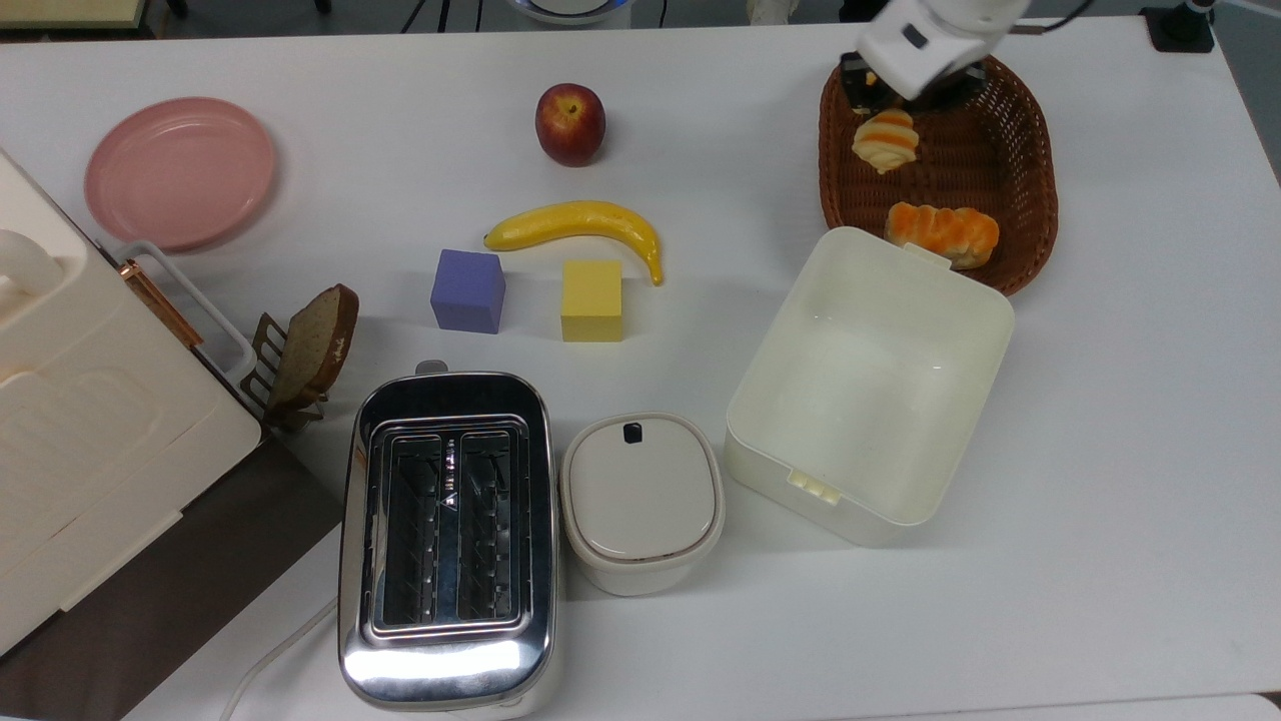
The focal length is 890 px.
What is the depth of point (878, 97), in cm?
83.4
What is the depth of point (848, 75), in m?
0.804
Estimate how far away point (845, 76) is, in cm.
80.4
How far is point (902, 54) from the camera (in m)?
0.685
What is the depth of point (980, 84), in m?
0.809
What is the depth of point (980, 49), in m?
0.698
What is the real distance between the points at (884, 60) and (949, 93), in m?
0.178
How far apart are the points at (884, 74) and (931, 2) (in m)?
0.060
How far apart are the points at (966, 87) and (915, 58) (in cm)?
16.1
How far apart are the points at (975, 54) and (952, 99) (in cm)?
13.6
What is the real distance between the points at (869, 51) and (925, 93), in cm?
13.9
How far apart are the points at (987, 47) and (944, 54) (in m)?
0.044
